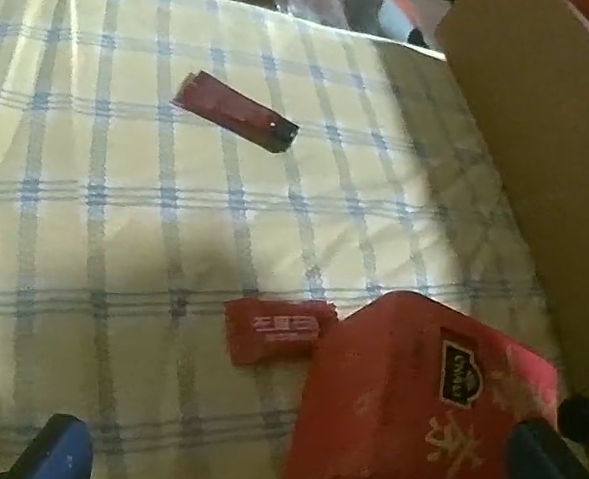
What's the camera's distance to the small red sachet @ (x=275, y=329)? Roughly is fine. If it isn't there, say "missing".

Approx. 19 cm

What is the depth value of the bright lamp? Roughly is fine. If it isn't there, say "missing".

missing

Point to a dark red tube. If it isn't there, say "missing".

(x=238, y=112)

